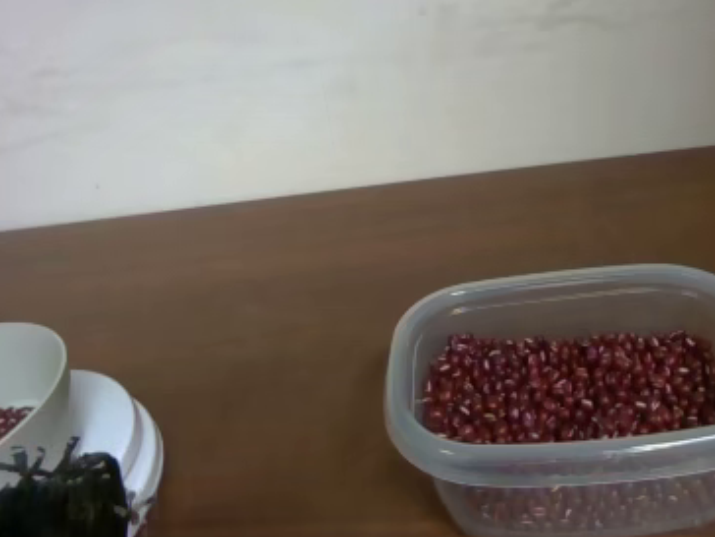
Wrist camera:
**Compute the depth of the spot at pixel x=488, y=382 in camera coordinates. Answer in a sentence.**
Seen from the camera, the spot at pixel x=488, y=382 lies at a depth of 29.1 centimeters.

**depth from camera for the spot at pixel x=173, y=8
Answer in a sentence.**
Seen from the camera, the spot at pixel x=173, y=8 lies at a depth of 56.9 centimeters.

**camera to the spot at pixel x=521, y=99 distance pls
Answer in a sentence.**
In camera coordinates, the spot at pixel x=521, y=99 has a depth of 57.2 centimeters.

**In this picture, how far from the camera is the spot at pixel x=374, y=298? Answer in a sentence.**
The estimated depth of the spot at pixel x=374, y=298 from the camera is 46.0 centimeters.

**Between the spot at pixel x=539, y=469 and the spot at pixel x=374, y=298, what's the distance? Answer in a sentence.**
The distance of the spot at pixel x=539, y=469 from the spot at pixel x=374, y=298 is about 25.2 centimeters.

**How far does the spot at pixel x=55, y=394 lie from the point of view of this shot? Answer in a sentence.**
The depth at the spot at pixel x=55, y=394 is 29.1 centimeters.

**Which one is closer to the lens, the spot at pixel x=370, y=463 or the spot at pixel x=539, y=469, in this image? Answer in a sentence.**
Of the spot at pixel x=370, y=463 and the spot at pixel x=539, y=469, the shallower in depth is the spot at pixel x=539, y=469.

